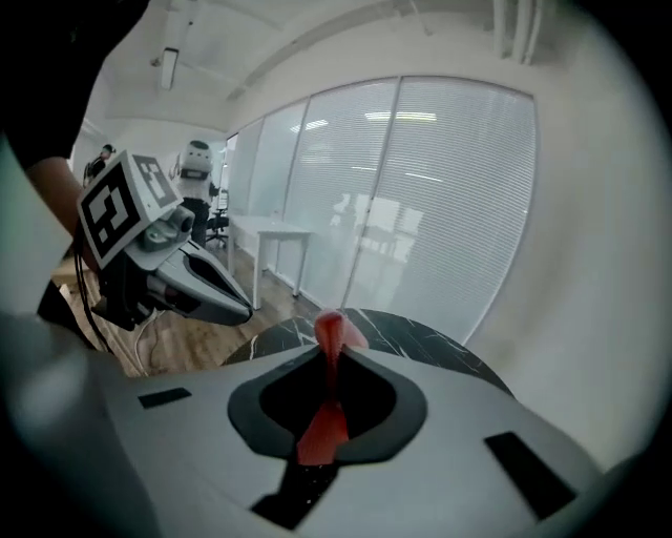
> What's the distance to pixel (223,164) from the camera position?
294.0 cm
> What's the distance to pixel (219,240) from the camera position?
248.2 cm
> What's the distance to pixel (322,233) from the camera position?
154.8 cm
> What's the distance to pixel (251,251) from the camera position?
241.9 cm
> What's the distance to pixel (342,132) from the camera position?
125.5 cm
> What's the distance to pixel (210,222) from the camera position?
230.1 cm
